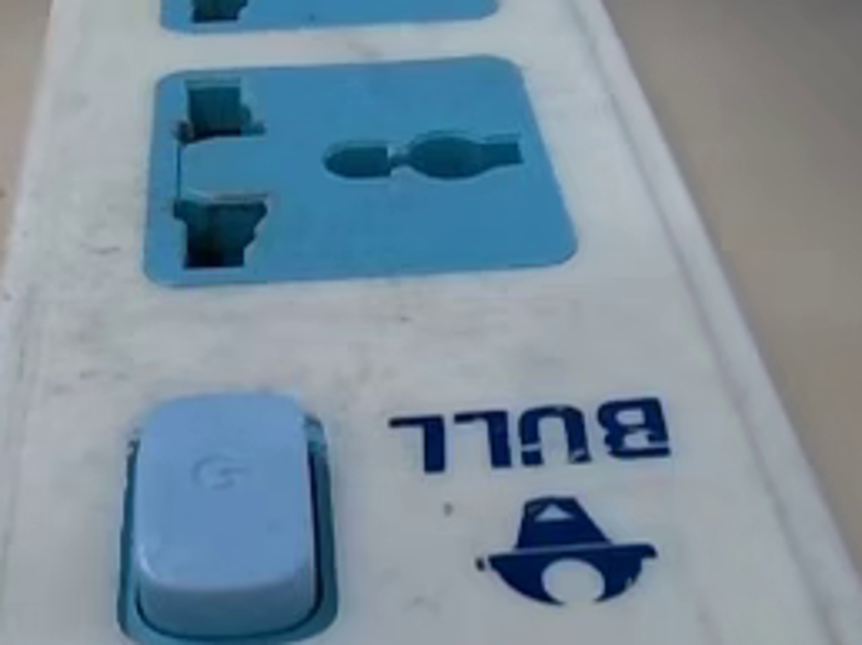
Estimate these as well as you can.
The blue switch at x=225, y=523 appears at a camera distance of eight centimetres.
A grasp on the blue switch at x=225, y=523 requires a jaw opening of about one centimetre.
